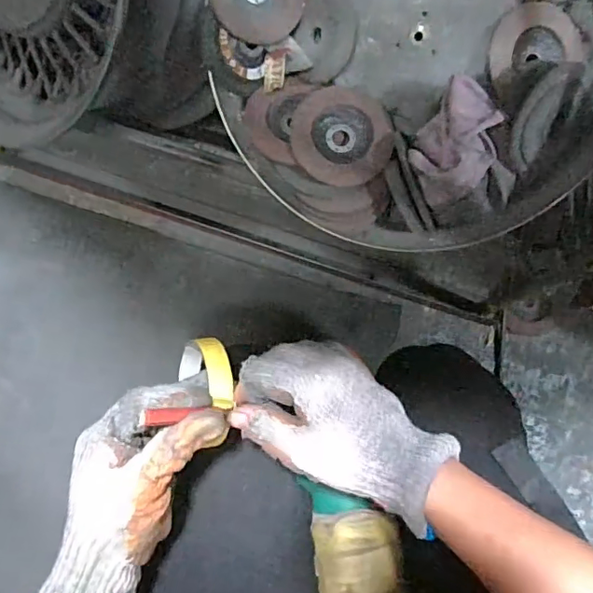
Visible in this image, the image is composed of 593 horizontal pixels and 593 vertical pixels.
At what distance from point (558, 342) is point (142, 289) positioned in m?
0.586

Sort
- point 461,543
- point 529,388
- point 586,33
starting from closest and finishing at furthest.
point 461,543 → point 586,33 → point 529,388

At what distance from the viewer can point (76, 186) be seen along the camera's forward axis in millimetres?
787

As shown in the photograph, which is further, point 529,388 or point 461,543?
point 529,388

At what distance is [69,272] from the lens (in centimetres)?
74.8

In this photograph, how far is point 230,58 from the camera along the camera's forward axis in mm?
477

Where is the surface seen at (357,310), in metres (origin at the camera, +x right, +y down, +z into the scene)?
(0.086, 0.018, 0.729)

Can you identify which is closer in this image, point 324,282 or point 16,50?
point 16,50

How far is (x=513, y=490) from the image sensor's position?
0.425 meters

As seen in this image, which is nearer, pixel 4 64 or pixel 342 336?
pixel 4 64

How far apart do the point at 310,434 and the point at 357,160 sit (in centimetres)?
25.8

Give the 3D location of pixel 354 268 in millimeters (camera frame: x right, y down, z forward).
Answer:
(84, -42, 748)

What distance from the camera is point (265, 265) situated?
29.70 inches

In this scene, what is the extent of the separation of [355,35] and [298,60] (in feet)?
0.200

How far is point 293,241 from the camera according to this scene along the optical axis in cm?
75.3

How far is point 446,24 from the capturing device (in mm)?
452

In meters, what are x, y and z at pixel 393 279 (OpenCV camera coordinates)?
(0.138, -0.025, 0.742)

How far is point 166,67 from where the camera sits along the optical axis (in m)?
0.528

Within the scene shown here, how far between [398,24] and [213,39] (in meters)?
0.168

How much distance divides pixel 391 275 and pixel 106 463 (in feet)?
1.629

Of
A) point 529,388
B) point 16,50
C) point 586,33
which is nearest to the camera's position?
point 586,33

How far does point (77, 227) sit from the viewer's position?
30.12 inches

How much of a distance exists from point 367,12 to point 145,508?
44.4cm
